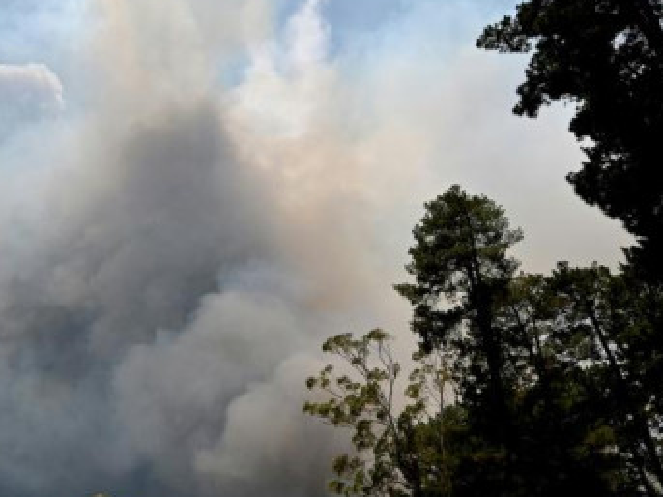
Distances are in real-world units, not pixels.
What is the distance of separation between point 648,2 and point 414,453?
1647cm

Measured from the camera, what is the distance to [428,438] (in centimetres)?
2159

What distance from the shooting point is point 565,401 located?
2272cm

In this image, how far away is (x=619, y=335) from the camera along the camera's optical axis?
956 inches

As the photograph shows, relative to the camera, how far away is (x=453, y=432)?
2180 centimetres

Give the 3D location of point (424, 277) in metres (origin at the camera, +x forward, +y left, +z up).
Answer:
(21.87, -3.33, -0.91)

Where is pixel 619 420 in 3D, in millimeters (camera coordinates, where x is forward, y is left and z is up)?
(24426, -11155, -6640)

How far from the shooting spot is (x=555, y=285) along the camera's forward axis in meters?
24.8

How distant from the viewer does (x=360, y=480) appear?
71.3 ft

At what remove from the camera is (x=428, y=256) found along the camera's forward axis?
2174cm

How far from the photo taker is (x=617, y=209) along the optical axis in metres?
12.8

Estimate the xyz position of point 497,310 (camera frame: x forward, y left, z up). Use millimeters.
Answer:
(21434, -5911, -2077)

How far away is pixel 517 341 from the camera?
71.2ft
